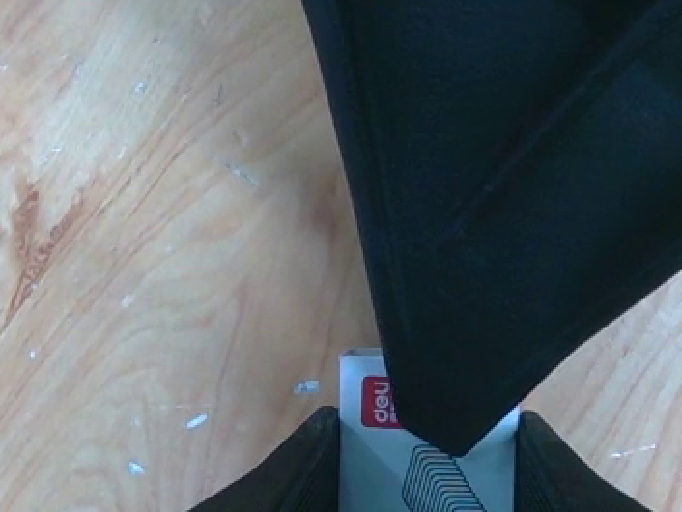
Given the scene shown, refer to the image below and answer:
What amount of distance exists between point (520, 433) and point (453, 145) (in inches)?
2.06

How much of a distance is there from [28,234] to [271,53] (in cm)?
5.5

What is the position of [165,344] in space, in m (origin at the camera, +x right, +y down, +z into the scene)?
(-0.032, 0.017, 0.156)

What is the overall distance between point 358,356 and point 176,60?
0.212 ft

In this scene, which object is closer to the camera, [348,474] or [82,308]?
[348,474]

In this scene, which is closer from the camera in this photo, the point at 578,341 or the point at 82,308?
the point at 578,341

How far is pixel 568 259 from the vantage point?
10.3cm

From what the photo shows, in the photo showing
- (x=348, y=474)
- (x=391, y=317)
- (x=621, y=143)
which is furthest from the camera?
(x=348, y=474)

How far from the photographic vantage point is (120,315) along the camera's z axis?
157 mm

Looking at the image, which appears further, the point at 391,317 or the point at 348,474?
the point at 348,474

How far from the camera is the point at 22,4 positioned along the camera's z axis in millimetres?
162

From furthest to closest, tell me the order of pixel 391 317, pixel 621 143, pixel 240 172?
pixel 240 172 > pixel 391 317 > pixel 621 143

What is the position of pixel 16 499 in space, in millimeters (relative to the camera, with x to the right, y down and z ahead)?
(-59, 45, 156)

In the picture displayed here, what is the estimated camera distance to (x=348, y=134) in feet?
0.333

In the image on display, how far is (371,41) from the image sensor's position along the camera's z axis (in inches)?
3.90

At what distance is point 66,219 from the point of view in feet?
0.521

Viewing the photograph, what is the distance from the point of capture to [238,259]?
0.156 metres

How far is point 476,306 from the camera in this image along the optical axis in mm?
110

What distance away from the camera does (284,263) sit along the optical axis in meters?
0.155

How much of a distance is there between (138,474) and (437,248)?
80 mm

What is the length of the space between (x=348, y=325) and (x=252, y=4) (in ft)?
0.200

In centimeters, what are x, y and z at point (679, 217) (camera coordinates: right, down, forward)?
(4.0, -0.5, 9.5)

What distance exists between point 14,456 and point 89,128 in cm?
6.2
